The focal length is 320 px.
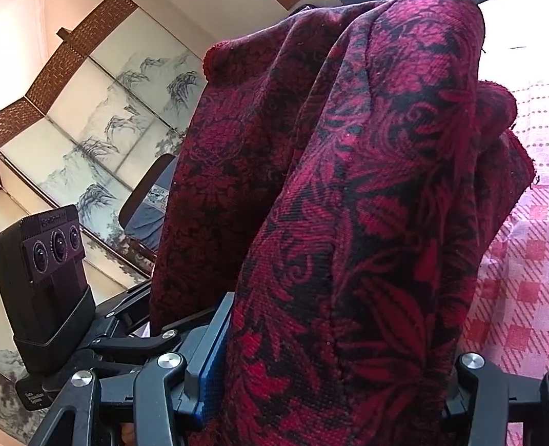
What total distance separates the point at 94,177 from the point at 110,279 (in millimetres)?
696

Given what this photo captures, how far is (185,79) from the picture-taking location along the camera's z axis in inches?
77.61

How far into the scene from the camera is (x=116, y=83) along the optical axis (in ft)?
5.963

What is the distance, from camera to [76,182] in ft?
6.000

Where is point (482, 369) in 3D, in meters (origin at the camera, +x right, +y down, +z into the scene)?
(0.053, 0.039, 0.063)

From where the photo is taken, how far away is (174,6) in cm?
181.7

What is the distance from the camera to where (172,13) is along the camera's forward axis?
5.979 ft

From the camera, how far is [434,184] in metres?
0.062

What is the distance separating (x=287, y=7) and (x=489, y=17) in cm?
151.1

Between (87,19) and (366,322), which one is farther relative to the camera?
(87,19)

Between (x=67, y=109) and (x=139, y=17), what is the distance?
0.808 metres

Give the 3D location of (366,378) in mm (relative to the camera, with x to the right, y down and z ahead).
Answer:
(19, 34, 59)

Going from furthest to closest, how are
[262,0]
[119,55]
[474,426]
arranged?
[119,55] → [262,0] → [474,426]

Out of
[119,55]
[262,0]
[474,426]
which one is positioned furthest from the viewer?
[119,55]

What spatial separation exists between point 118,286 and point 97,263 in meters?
0.217

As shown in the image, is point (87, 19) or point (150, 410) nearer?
point (150, 410)

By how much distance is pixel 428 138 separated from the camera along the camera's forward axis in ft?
0.204

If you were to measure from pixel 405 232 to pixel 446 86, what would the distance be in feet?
0.123

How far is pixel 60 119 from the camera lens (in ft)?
5.656

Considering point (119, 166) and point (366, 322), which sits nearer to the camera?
point (366, 322)

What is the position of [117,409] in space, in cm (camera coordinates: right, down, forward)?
(-4.3, 4.8, 6.5)

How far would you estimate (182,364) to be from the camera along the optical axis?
0.078m
